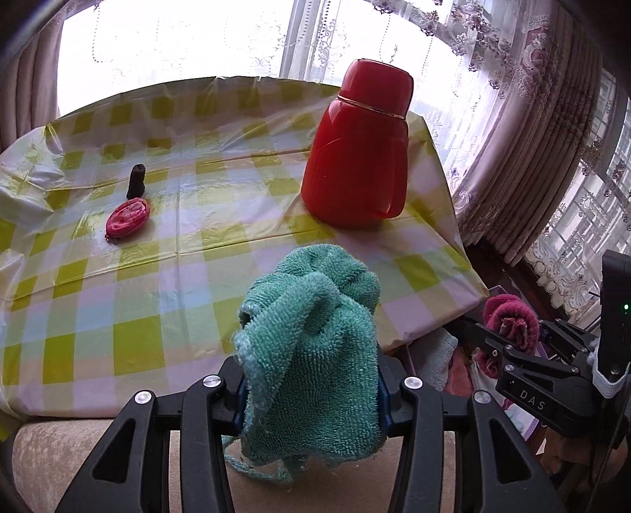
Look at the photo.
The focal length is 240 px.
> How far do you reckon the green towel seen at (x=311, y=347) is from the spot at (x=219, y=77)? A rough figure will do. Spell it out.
sixty-four centimetres
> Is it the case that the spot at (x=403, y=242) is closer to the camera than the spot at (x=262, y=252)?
no
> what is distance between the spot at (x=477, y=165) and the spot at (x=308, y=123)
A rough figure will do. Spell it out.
ninety-eight centimetres
